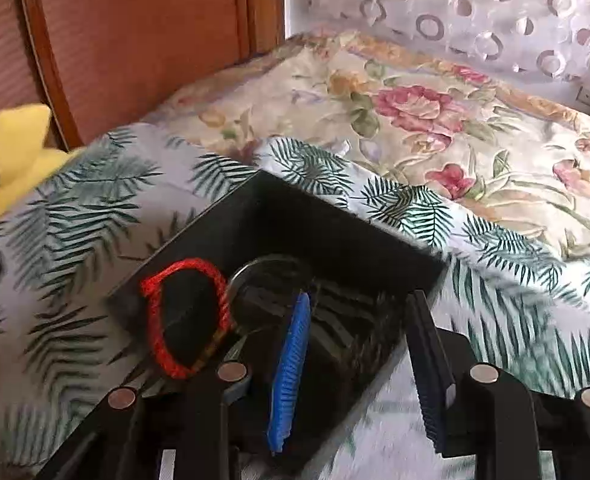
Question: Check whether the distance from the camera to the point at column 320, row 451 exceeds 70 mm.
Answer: Yes

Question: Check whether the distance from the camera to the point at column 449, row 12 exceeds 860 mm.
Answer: Yes

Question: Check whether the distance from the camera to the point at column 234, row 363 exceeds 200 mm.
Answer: No

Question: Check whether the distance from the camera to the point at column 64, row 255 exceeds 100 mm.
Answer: Yes

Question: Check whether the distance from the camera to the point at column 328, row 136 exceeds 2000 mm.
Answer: No

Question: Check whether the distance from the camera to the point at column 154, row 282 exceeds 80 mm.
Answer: Yes

